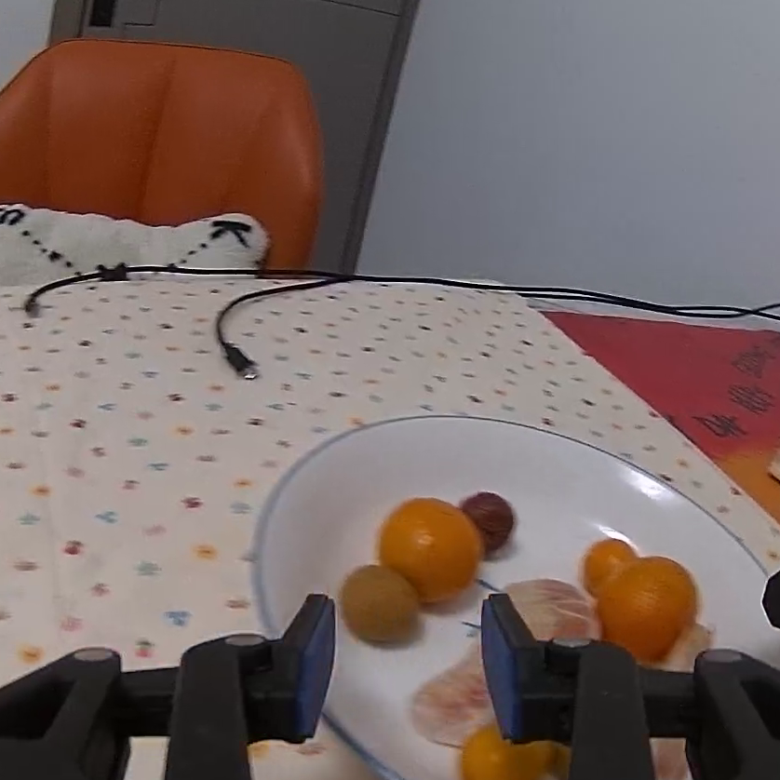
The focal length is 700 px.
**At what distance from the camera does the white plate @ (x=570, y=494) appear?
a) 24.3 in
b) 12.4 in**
b)

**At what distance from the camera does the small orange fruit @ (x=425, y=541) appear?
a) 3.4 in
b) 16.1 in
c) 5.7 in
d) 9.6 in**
d)

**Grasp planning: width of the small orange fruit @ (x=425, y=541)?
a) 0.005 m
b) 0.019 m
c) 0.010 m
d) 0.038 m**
d)

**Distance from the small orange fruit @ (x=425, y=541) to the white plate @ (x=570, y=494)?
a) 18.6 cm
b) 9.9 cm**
b)

